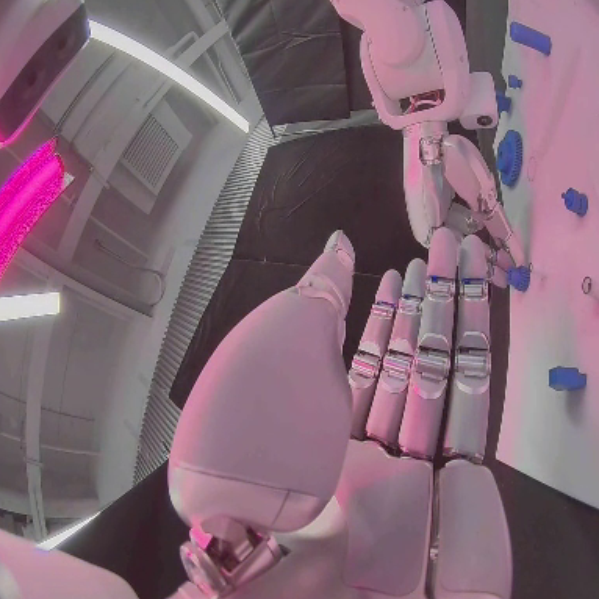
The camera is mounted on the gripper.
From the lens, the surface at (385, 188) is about 3 feet away.
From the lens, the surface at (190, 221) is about 6 feet away.
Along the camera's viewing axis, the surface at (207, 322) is 4 feet out.
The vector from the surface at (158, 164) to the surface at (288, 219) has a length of 6 feet.
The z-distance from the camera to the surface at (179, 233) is 6 feet.
